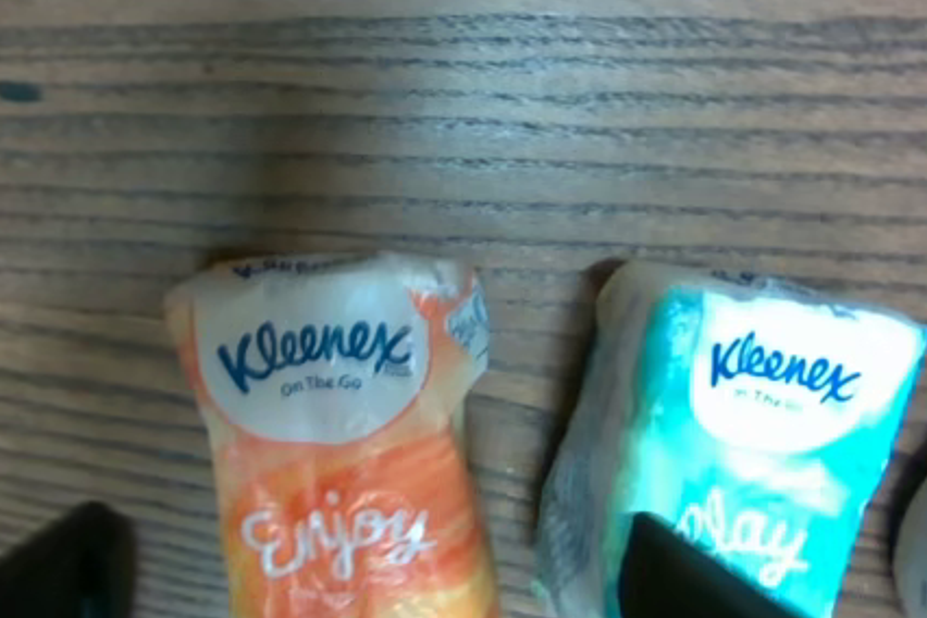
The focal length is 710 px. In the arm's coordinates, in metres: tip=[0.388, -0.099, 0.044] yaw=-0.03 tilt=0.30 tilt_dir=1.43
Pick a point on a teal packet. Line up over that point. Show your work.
Teal packet: at (751, 373)
Where the gripper would land: (361, 491)
Gap right in the picture ~ 0.063 m
Gap up in the picture ~ 0.018 m
Picture right, in the arm's axes = (cos(yaw), sin(yaw)) = (cos(-0.03), sin(-0.03)) = (1.000, -0.030)
Picture up, in the arm's axes = (-sin(yaw), cos(yaw)) = (0.030, 1.000)
Move = gap right * picture right + gap up * picture up = 0.063 * (1.000, -0.030) + 0.018 * (0.030, 1.000) = (0.064, 0.016) m
New position = tip + move = (0.388, -0.099) + (0.064, 0.016) = (0.452, -0.083) m
Length of the move = sqrt(0.064**2 + 0.016**2) = 0.066 m
Lined up already (within 0.02 m)? 0.066 >= 0.02, so no
